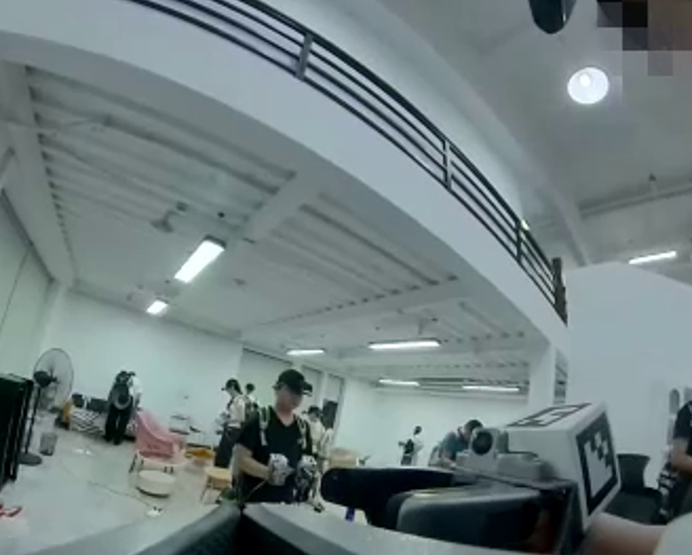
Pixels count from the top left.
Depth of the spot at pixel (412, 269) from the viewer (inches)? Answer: about 130.5 inches
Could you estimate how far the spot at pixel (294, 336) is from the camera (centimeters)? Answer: about 553.4 centimeters
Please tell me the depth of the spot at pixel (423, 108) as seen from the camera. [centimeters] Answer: about 323.3 centimeters
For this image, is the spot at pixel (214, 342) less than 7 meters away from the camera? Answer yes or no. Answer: yes
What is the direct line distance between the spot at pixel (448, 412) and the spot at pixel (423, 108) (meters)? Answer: about 5.408 meters
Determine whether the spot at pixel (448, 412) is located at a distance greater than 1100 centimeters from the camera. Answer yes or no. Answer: no
